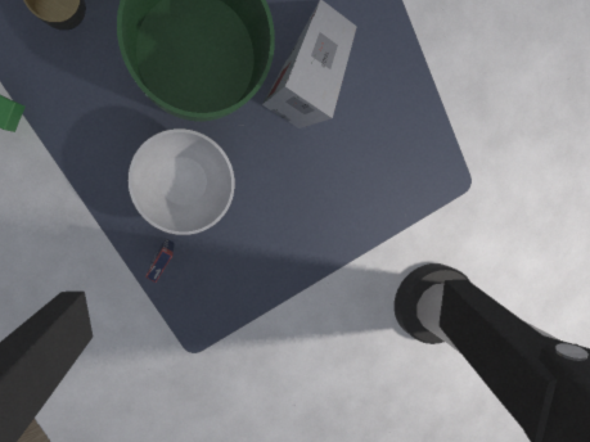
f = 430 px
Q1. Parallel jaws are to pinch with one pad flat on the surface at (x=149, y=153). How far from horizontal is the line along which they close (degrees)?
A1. 23

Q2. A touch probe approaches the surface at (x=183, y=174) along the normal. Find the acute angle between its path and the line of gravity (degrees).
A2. 0

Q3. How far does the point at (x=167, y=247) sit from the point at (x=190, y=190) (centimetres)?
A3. 6

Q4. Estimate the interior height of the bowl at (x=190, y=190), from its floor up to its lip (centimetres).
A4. 4

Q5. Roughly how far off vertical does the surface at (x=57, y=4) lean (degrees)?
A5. 90

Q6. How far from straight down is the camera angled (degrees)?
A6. 16

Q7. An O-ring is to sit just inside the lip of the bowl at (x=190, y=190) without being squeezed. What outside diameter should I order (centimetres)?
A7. 8

